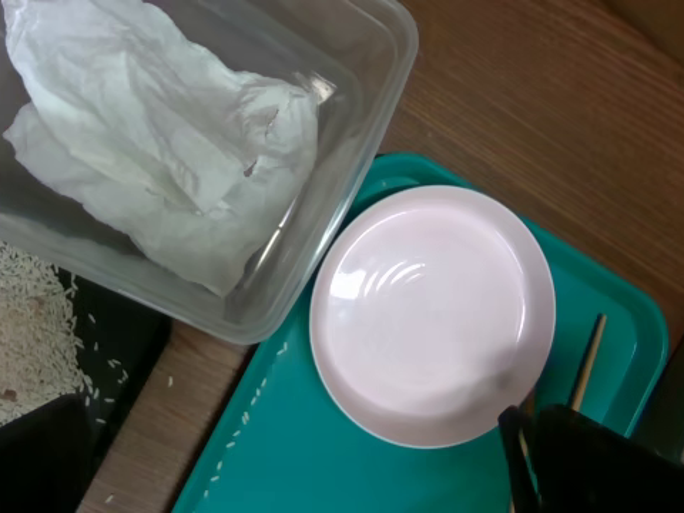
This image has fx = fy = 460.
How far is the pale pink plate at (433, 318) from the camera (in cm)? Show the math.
True size ≈ 19.2 cm
Edge pixels: (433, 187), (433, 446)
Apparent size = 446 − 187 = 259 px
Distance = focal length × true size / apparent size = 460 × 19.2 / 259 = 34.1 cm
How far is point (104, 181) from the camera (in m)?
0.280
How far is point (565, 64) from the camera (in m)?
0.365
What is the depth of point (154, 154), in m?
0.251
